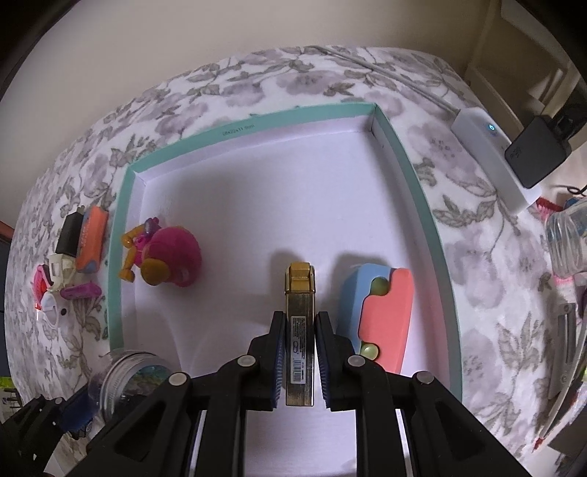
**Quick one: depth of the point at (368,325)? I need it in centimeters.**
11.4cm.

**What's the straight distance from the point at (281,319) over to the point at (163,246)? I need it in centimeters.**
8.2cm.

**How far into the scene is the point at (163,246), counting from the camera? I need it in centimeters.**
11.8cm.

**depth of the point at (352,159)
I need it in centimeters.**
16.4cm.

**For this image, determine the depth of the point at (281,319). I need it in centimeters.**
11.1cm.

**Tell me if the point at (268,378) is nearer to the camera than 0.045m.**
No.

